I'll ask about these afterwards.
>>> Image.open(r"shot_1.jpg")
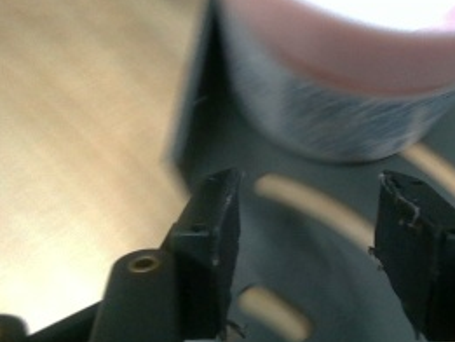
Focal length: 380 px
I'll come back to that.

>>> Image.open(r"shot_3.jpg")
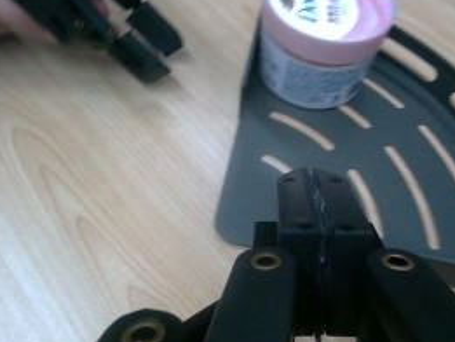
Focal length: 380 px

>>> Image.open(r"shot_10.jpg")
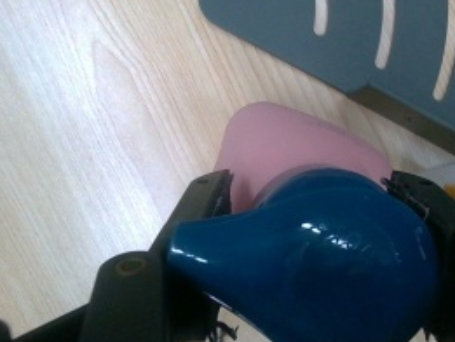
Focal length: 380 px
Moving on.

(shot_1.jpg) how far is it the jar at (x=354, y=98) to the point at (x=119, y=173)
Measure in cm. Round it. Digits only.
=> 9
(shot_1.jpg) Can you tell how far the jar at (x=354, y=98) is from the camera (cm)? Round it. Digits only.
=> 10
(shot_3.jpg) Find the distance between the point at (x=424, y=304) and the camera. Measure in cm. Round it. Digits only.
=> 6
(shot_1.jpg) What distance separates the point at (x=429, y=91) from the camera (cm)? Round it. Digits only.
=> 9
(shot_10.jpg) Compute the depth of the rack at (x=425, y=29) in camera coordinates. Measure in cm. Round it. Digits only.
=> 22
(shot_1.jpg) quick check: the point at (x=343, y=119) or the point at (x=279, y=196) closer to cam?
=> point at (x=343, y=119)
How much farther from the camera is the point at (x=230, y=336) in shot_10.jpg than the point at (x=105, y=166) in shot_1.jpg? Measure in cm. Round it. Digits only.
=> 8
